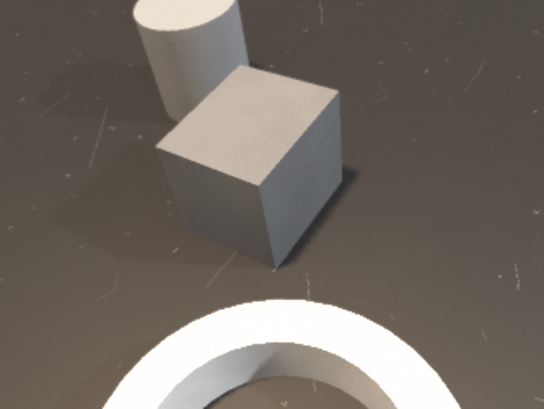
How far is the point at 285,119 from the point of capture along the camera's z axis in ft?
0.64

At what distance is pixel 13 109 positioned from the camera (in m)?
0.31

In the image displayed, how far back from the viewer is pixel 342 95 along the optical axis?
27.7cm

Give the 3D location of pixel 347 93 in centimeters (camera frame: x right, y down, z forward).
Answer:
(3.8, -5.5, 27.7)

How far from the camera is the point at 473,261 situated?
0.657ft

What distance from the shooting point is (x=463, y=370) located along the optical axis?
17.3 centimetres

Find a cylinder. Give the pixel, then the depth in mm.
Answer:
(191, 39), 240 mm

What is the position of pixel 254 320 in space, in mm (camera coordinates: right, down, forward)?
(-5, 36, 167)

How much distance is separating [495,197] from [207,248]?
0.386ft

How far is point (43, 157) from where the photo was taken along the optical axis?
0.27m

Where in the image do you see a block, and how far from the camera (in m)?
(256, 162), 0.183 m

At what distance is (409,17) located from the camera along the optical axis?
1.040 feet

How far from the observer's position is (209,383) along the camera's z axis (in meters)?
0.17

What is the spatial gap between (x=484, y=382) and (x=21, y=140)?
0.811ft
